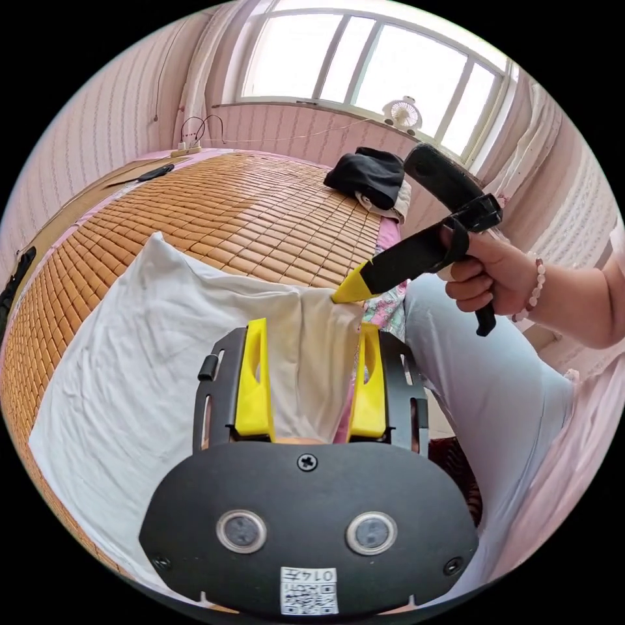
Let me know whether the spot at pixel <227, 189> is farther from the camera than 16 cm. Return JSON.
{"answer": true}

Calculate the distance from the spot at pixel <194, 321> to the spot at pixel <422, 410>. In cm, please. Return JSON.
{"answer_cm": 21.3}

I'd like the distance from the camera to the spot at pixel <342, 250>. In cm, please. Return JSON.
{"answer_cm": 31.7}

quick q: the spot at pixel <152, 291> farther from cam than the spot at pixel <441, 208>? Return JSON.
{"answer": false}

